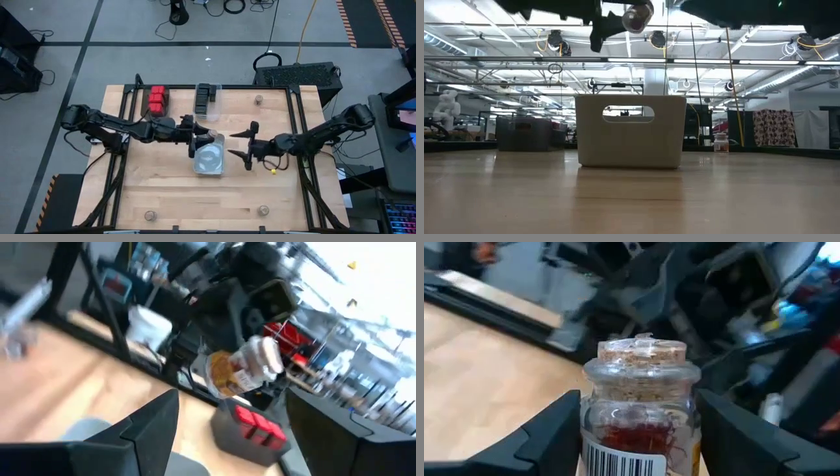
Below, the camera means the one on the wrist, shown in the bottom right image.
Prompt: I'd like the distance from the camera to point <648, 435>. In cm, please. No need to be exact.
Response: 8 cm.

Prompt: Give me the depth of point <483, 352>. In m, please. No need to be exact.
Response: 0.48 m.

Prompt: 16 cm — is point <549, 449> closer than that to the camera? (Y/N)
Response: Y.

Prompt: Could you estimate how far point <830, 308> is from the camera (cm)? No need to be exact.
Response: 50 cm.

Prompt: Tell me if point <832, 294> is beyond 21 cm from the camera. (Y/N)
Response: Y.

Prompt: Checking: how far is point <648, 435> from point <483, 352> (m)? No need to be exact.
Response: 0.48 m.

